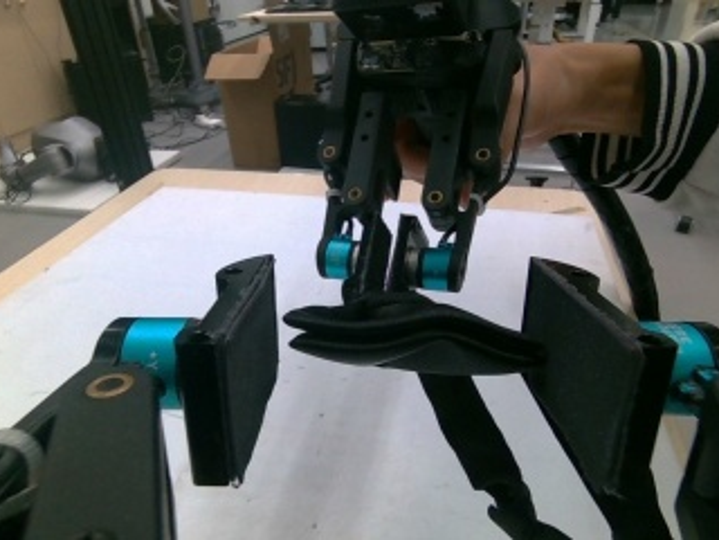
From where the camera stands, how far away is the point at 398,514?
243 mm

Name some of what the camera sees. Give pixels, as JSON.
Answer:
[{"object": "strap", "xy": [475, 433]}]

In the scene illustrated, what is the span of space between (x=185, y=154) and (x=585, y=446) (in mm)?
2758

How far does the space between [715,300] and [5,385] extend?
1780 millimetres

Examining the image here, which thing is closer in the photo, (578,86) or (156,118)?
(578,86)

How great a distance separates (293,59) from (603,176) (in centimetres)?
227.1

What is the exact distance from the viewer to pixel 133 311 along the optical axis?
1.278 ft

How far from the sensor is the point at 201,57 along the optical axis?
3.363m

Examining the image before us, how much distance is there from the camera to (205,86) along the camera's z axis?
3403 millimetres

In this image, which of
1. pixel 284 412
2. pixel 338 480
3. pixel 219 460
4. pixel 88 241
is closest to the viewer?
pixel 219 460

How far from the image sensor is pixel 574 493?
253 mm

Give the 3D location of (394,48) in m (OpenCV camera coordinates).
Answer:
(0.014, -0.088, 0.193)

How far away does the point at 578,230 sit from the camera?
1.606 feet

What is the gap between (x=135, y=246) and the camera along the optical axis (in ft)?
1.570

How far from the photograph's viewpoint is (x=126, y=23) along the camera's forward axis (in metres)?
3.220

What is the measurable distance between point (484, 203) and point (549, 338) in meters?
0.096

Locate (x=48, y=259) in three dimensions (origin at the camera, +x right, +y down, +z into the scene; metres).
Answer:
(-0.316, -0.010, 0.485)

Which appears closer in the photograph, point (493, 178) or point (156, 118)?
point (493, 178)
